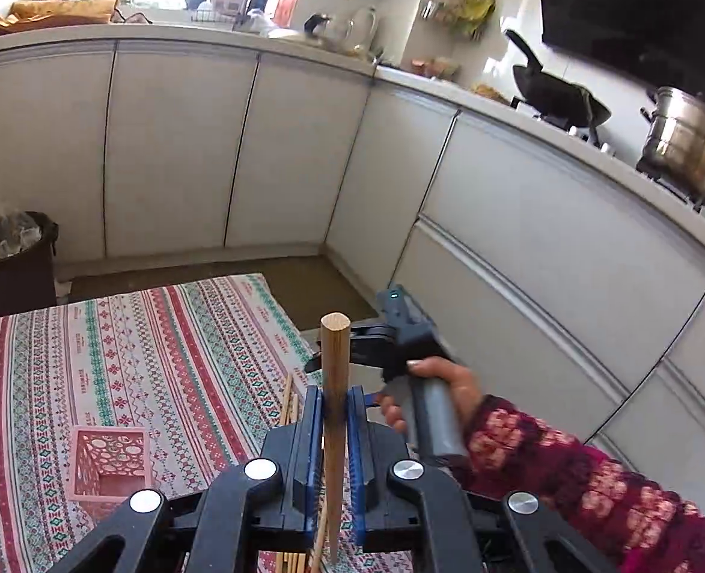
Which of these two is further from the camera: the pink perforated basket seen at <110, 463>, the patterned tablecloth seen at <145, 359>?
Options: the patterned tablecloth | the pink perforated basket
-> the patterned tablecloth
what is distance of the wok seen at <560, 94> to the camera
Options: 306.0 cm | 79.2 cm | 155.7 cm | 40.3 cm
-> 79.2 cm
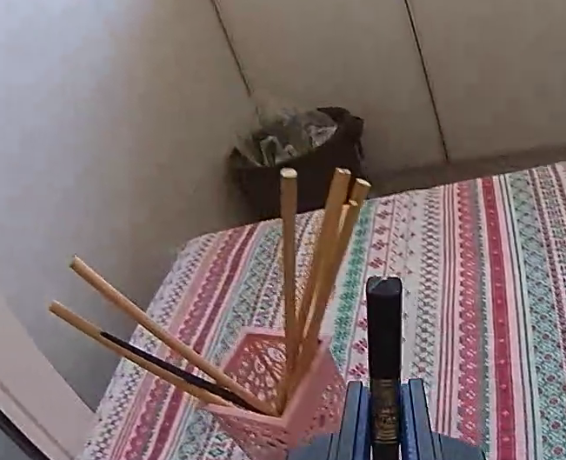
Which of these two is further from the camera: the spot at pixel <249, 112>, the spot at pixel <549, 219>?
Options: the spot at pixel <249, 112> | the spot at pixel <549, 219>
-> the spot at pixel <249, 112>
what is distance of the spot at pixel <106, 243> to the camera
Options: 77.7 cm | 143.0 cm
-> 77.7 cm
